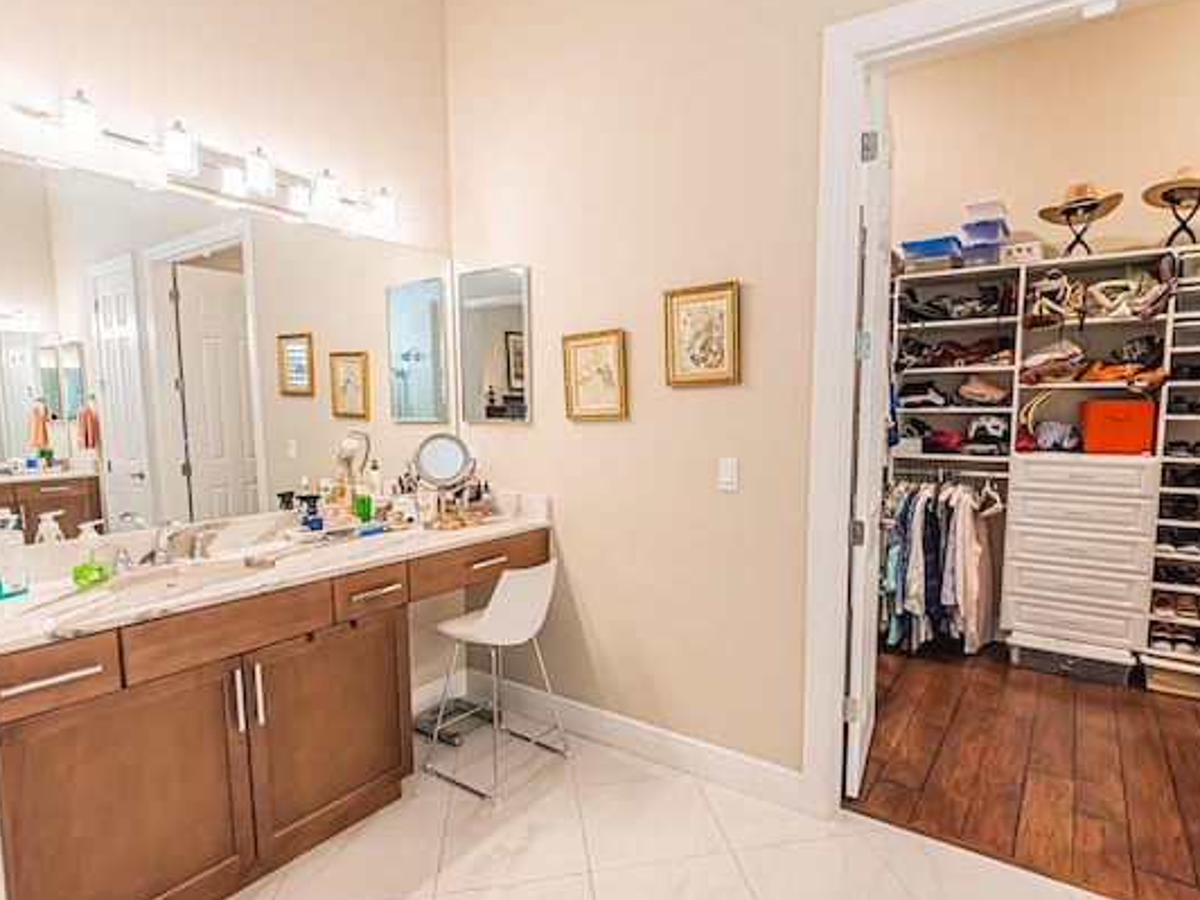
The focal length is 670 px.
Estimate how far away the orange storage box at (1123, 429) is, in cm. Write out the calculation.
Opposite edges: (1079, 426), (1156, 426)
Actual size ~ 37.2 cm
Size in pixels = 1156 - 1079 = 77 px
Depth = focal length * actual size / size in pixels = 670 * 37.2 / 77 = 323.7 cm
